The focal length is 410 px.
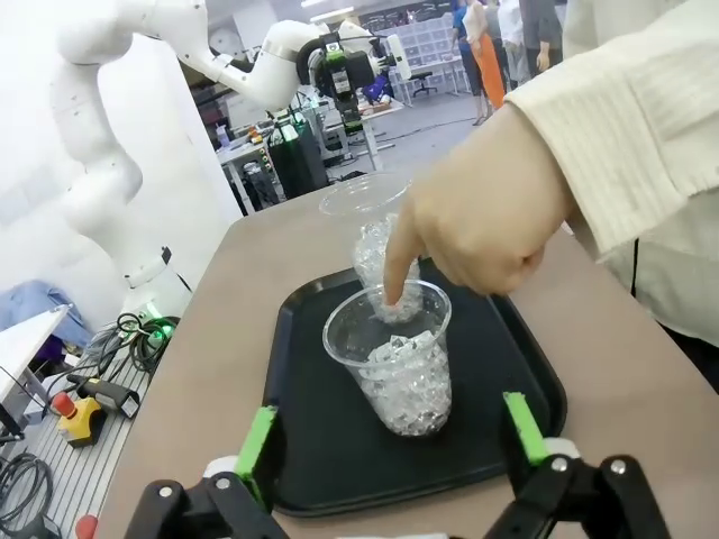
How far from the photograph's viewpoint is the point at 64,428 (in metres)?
0.588

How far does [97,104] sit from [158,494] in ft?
2.704

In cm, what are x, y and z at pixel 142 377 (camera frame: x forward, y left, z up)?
(72.1, 41.3, -18.8)

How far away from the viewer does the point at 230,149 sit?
3074 mm

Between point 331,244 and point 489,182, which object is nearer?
point 489,182

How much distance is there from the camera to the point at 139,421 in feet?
1.416

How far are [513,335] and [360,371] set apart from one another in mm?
171

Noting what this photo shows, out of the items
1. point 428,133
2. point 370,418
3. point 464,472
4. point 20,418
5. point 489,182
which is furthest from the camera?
point 428,133

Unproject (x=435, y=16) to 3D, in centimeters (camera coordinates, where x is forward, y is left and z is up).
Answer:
(463.0, -112.0, 357.8)

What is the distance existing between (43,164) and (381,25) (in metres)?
4.574

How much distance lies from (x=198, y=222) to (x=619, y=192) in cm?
196.7

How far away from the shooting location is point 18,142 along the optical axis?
1.574 meters

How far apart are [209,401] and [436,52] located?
5682 mm

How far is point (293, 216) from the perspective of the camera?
2.763 ft

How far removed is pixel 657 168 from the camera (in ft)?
0.477

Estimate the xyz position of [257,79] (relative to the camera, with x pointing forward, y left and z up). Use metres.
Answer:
(0.664, 0.170, 0.366)

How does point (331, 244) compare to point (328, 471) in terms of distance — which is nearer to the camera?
point (328, 471)

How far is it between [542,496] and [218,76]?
0.781 meters

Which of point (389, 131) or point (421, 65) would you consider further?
point (421, 65)

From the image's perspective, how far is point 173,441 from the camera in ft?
1.257

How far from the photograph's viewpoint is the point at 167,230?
1903 millimetres

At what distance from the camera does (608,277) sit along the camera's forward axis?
36.1 cm

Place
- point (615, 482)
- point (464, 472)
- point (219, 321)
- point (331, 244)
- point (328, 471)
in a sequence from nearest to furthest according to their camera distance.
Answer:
point (615, 482)
point (464, 472)
point (328, 471)
point (219, 321)
point (331, 244)
